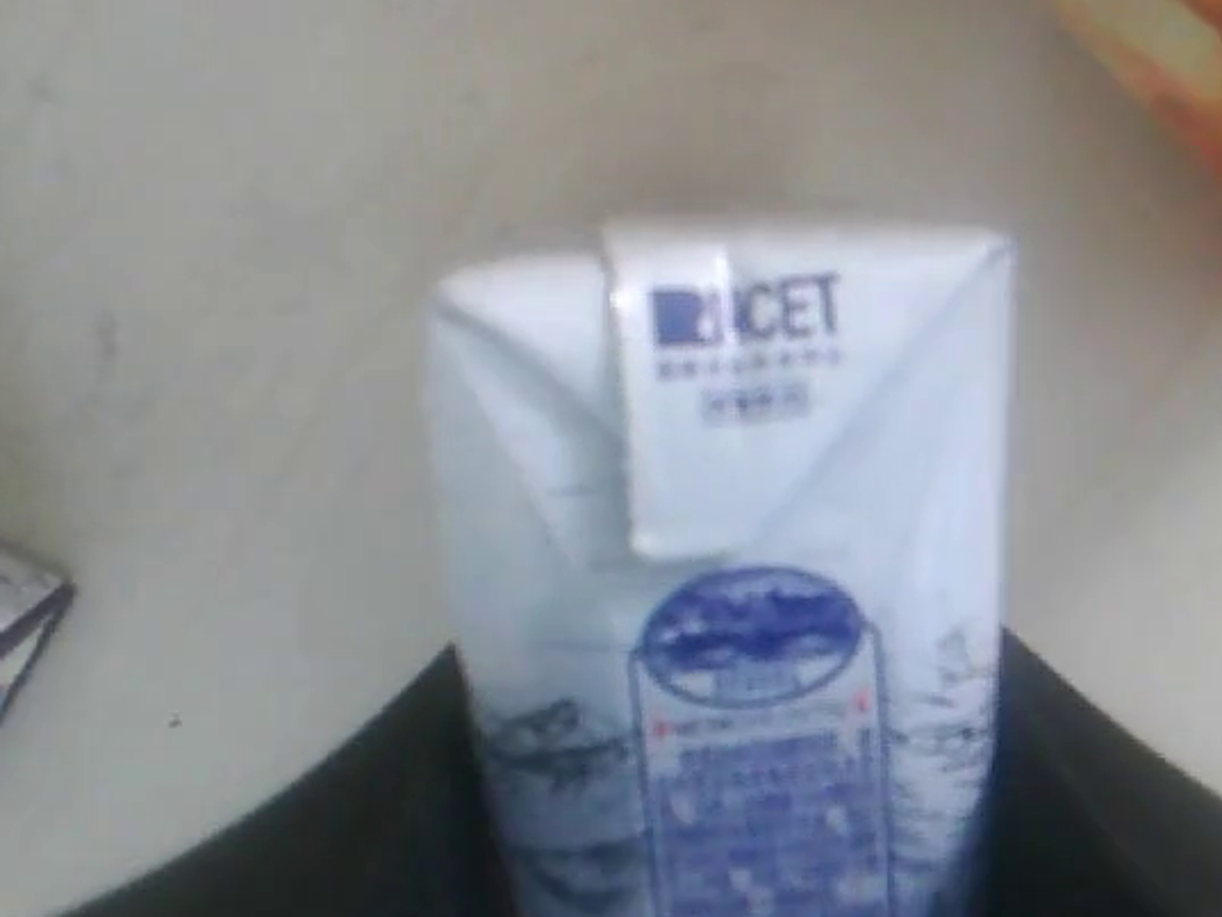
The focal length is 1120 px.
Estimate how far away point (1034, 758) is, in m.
0.086
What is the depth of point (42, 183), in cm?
11.5
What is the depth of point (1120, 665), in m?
0.140
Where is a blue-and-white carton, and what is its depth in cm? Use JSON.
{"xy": [720, 438], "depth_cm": 7.3}
